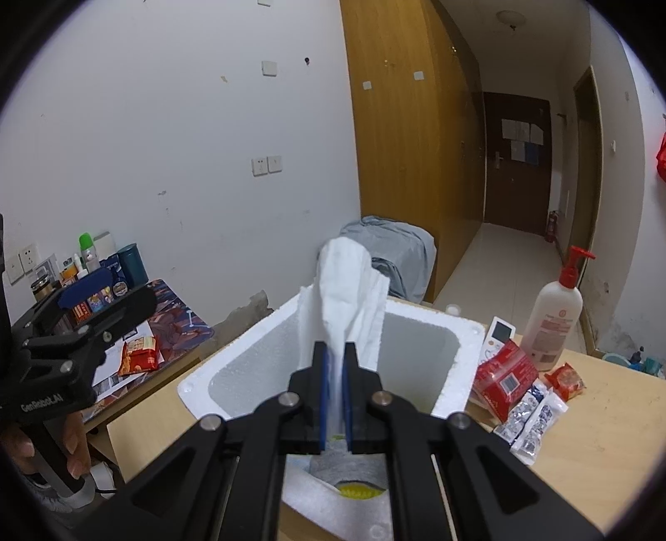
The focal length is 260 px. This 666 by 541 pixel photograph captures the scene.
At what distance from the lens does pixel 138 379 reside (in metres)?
0.347

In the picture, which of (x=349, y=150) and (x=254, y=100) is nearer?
(x=254, y=100)

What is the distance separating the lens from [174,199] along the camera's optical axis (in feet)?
2.662

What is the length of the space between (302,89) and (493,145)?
3124 millimetres

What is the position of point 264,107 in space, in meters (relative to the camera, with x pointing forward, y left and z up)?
(0.978, 0.331, 0.840)

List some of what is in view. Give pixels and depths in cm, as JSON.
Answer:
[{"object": "foam box", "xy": [454, 387], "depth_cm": 13.6}, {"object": "white cloth", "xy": [348, 291], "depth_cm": 14.1}]

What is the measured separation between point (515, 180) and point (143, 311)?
13.450ft

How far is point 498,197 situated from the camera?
3072 mm

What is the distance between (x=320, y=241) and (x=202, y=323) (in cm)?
111.3

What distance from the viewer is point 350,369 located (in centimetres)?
9.6

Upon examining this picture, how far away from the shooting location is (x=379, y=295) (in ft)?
0.513

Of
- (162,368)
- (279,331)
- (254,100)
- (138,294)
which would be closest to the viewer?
(138,294)

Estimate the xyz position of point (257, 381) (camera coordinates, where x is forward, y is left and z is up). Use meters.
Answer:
(0.202, 0.065, -0.084)

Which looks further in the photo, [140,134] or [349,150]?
[349,150]

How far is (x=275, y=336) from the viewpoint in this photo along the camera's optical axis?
0.213 meters

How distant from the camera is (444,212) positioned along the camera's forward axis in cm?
152.1

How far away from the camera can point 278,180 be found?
3.880 feet

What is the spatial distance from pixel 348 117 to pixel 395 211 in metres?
0.719
